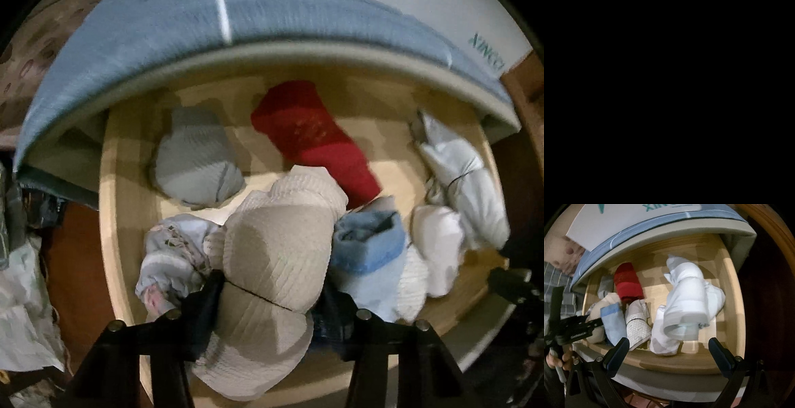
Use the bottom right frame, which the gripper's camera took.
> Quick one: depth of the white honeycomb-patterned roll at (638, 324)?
About 18.1 cm from the camera.
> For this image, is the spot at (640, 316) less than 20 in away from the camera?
Yes.
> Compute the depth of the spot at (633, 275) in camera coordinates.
I'd say 23.3 cm.
